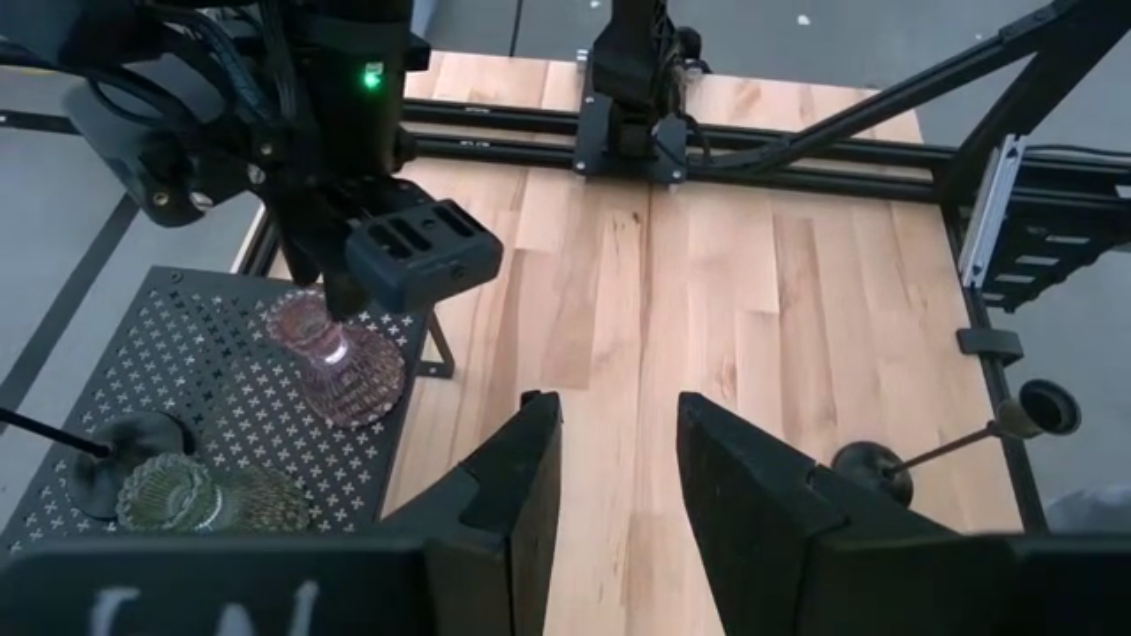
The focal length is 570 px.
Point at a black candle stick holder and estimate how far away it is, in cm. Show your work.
Pixel: (138, 435)
Edge pixels: (95, 518), (97, 428)
Size in pixels = √((97 − 95)² + (518 − 428)²) = 90 px
Physical size ≈ 5.5 cm
Distance from the camera = focal length × physical size ÷ size in pixels = 570 × 5.5 ÷ 90 = 34.8 cm
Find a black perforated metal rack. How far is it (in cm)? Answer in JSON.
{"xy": [195, 364], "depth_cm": 39.5}
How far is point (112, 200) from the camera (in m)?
1.716
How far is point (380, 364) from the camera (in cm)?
39.1
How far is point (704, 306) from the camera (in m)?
0.581
